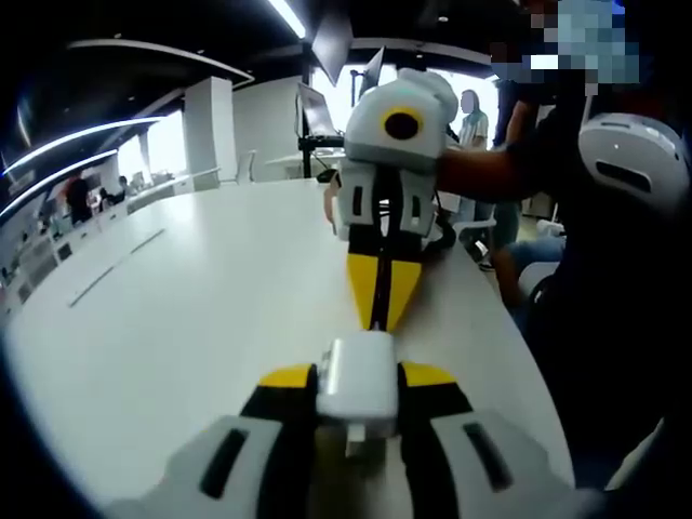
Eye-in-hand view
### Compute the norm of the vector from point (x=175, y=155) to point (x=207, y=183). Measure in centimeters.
208.1

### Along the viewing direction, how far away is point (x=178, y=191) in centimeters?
223.0

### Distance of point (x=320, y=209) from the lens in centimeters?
41.9

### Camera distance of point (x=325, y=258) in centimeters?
25.0

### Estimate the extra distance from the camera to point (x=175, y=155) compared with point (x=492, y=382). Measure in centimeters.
355.7

